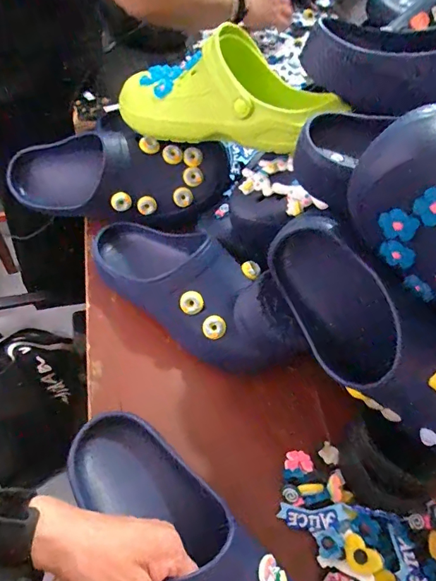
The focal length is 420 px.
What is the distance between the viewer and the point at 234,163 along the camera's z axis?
1.972 ft

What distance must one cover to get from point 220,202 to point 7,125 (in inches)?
25.71

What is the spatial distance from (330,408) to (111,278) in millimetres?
282

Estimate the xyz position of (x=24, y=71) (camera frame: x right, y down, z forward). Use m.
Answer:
(-0.355, -0.403, 0.781)

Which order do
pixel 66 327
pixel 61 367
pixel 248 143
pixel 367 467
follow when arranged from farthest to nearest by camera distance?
pixel 66 327
pixel 61 367
pixel 248 143
pixel 367 467

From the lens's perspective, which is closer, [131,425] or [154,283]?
[131,425]

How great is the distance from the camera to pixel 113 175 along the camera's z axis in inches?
21.70

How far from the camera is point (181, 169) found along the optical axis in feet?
1.764

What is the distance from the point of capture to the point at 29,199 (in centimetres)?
57.8

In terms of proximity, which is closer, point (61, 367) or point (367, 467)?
point (367, 467)

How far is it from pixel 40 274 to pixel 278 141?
67.8 cm

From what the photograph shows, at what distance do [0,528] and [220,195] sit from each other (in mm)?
414

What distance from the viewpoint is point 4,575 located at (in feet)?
0.941

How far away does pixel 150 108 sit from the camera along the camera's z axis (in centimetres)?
48.5

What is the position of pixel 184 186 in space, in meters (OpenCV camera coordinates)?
(-0.042, -0.132, 0.540)

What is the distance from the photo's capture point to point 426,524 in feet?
1.299

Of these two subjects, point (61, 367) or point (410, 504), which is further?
point (61, 367)

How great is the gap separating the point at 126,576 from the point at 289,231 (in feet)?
0.918

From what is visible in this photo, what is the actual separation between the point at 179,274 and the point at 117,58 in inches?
18.48

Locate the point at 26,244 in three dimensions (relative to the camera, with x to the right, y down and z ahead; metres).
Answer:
(-0.417, -0.100, 0.927)

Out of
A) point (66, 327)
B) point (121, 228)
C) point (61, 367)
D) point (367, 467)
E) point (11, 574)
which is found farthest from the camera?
point (66, 327)

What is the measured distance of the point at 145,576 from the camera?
282 mm

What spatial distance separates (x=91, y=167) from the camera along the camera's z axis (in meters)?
0.554
